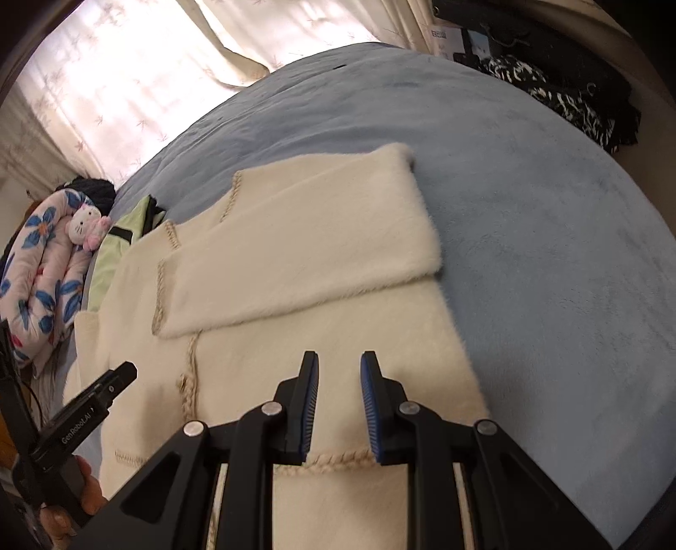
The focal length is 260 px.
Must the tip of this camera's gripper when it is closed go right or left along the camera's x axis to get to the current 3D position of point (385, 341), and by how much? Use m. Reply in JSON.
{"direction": "right", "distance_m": 0.033}

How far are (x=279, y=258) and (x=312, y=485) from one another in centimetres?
20.8

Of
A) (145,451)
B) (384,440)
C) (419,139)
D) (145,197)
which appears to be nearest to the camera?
(384,440)

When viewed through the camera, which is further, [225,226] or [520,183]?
[225,226]

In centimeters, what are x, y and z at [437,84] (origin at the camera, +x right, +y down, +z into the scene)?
(18.2, -38.5, 33.9)

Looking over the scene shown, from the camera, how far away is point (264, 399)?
7.59 inches

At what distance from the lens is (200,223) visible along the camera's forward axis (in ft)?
1.20

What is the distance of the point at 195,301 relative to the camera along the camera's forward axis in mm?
279

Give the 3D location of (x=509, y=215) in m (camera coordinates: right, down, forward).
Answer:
(0.158, -0.072, 0.196)

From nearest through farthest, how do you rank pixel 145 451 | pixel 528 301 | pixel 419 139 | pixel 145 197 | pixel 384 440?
pixel 384 440 → pixel 528 301 → pixel 145 451 → pixel 419 139 → pixel 145 197

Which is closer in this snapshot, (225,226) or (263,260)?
(263,260)

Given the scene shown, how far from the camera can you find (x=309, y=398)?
0.09 metres

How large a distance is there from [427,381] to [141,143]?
140.8 cm

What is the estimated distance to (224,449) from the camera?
0.207 ft

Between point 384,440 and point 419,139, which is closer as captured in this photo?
point 384,440

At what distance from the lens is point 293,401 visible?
0.280ft

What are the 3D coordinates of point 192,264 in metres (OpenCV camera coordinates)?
(-0.201, -0.040, 0.317)

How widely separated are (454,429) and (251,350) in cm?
18.9

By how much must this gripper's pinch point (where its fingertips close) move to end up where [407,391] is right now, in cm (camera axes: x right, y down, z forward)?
(4.5, 2.9, 3.4)

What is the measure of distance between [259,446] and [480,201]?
0.840 ft

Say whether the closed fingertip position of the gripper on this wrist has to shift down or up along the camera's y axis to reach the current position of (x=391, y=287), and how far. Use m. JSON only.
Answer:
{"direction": "up", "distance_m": 0.041}

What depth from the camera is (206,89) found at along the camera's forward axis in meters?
0.76

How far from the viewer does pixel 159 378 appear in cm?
24.5

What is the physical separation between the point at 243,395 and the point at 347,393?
0.09 metres

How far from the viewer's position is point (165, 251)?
0.37 m

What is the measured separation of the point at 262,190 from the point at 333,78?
0.43m

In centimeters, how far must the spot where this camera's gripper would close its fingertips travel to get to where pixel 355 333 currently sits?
6.7
